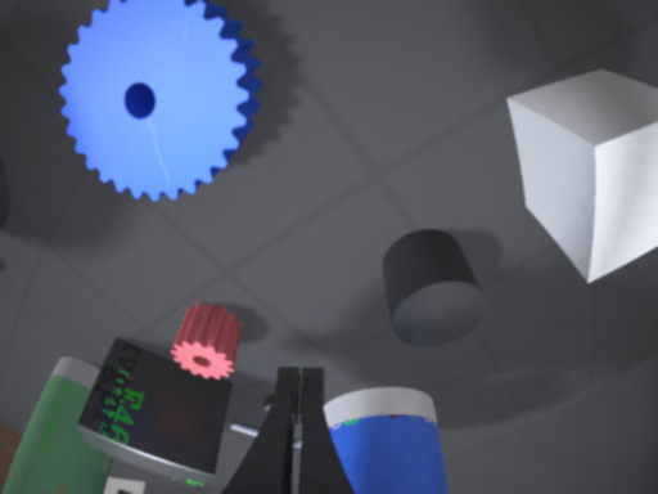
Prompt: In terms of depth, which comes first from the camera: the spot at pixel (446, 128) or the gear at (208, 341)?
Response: spot at pixel (446, 128)

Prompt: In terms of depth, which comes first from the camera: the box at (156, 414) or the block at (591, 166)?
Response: block

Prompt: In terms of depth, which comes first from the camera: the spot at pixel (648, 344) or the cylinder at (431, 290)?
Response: cylinder at (431, 290)

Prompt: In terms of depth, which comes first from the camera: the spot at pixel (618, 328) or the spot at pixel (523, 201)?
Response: spot at pixel (523, 201)

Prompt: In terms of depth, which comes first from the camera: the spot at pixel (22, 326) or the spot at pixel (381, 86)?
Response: spot at pixel (381, 86)

